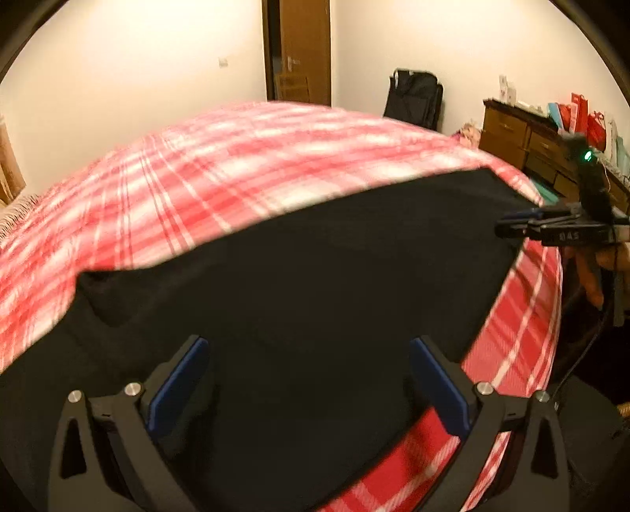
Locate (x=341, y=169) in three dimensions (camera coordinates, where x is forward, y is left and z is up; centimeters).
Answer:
(32.7, -4.9, 14.3)

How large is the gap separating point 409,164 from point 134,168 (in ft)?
2.093

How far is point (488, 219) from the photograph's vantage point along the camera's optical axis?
0.761ft

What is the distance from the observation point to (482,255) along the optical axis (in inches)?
7.56

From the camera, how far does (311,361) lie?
0.422 feet

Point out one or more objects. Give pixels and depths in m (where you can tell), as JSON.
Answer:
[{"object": "black bag", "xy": [414, 98], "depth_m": 1.580}, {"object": "wooden dresser", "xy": [523, 141]}, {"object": "brown door", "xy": [298, 50]}]

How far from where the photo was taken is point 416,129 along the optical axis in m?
0.599

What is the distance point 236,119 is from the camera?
2.475ft

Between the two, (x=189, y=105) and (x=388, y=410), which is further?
(x=189, y=105)

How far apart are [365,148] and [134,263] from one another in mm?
432

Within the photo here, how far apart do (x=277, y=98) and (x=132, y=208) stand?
226.6 cm

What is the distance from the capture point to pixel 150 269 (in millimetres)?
176

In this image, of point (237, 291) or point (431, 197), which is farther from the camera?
point (431, 197)

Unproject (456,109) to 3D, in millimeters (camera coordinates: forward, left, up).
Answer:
(1417, -1258, 1343)

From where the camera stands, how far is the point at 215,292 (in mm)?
160

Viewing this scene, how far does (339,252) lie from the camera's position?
7.44 inches

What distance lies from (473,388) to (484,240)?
0.207 meters

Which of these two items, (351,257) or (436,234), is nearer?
(351,257)
